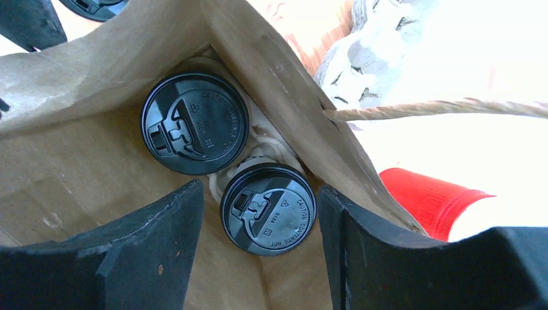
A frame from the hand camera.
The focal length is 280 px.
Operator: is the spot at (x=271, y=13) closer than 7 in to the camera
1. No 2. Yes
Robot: 1
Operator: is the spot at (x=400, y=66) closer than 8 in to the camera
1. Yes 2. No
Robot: 2
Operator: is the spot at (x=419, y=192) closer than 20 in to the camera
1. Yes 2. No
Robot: 1
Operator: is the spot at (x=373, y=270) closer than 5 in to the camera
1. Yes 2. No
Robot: 1
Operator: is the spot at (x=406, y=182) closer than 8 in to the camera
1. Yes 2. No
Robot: 2
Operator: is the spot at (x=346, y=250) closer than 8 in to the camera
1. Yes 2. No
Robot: 1
